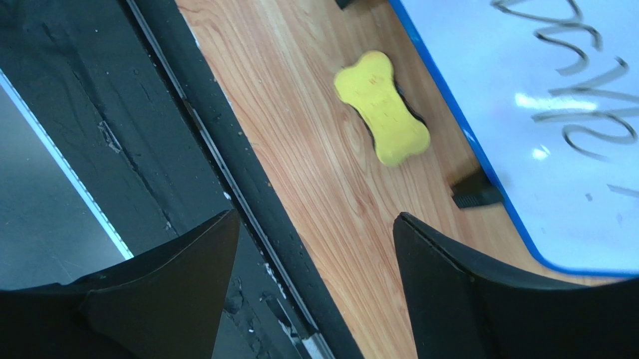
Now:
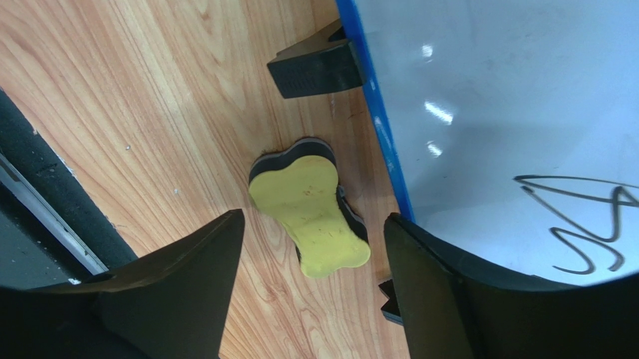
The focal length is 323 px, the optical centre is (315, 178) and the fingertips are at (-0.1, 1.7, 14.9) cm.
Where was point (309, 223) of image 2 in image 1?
[377, 108]
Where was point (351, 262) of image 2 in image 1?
[415, 145]
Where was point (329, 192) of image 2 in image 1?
[388, 80]
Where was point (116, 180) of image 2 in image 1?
[253, 107]
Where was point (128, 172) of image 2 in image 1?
[260, 99]
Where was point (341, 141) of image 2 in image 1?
[389, 53]
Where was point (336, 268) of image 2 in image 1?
[404, 153]
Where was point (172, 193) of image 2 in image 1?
[285, 112]
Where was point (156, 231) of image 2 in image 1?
[276, 146]
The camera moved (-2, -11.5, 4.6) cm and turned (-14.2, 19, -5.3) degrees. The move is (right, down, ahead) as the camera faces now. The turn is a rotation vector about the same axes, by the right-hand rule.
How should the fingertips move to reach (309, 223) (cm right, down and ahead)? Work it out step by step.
Same point in image 1: (377, 108)
Lens distortion: small
Corrected for the turn = (377, 108) rotated by (14.2, -19, 5.3) degrees = (280, 20)
Disparity in y = 20 - 223 = -203 px
Pixels from centre = 20 - 178 = -158 px
Depth = (focal length * move down - pixels from centre * move ahead) / disparity = (323 * (-11.5) - (-158) * 4.6) / (-203) = (-3714.5 - (-726.8)) / (-203) = -2987.7 / (-203) = 14.7 cm
Right of the camera = (x - centre x) * depth / focal length = (309 - 315) * 14.7 / 323 = -0.3 cm
Down from the camera = (y - centre y) * depth / focal length = (223 - 178) * 14.7 / 323 = 2.0 cm
Offset = (right, down, depth) - fingertips = (-0.3, 2.0, 14.7) - (-0.1, 1.7, 14.9) = (-0.2, 0.3, -0.2) cm
Between the fingers? yes
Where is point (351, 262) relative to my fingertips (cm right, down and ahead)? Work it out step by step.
Same point in image 1: (415, 145)
Lens distortion: small
Corrected for the turn = (415, 145) rotated by (14.2, -19, 5.3) degrees = (313, 68)
Disparity in y = 68 - 262 = -194 px
Pixels from centre = 68 - 178 = -110 px
Depth = (focal length * move down - pixels from centre * move ahead) / disparity = (323 * (-11.5) - (-110) * 4.6) / (-194) = (-3714.5 - (-506)) / (-194) = -3208.5 / (-194) = 16.5 cm
Right of the camera = (x - centre x) * depth / focal length = (351 - 315) * 16.5 / 323 = 1.8 cm
Down from the camera = (y - centre y) * depth / focal length = (262 - 178) * 16.5 / 323 = 4.3 cm
Offset = (right, down, depth) - fingertips = (1.8, 4.3, 16.5) - (-0.1, 1.7, 14.9) = (1.9, 2.6, 1.6) cm
Between the fingers? no
